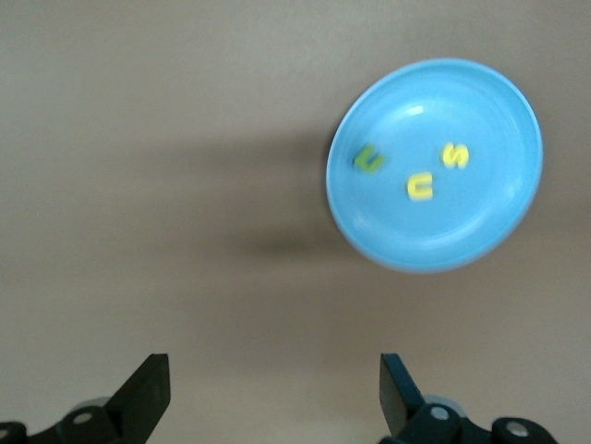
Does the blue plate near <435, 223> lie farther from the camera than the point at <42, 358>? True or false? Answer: false
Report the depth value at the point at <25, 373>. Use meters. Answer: about 0.449 m
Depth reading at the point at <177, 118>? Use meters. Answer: about 0.336 m
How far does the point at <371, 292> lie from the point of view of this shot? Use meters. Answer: about 0.399 m
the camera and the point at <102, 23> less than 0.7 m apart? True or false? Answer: true
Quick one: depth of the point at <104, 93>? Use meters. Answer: about 0.330 m
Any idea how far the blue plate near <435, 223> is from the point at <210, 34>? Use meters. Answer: about 0.276 m
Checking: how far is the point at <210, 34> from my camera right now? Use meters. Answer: about 0.311 m
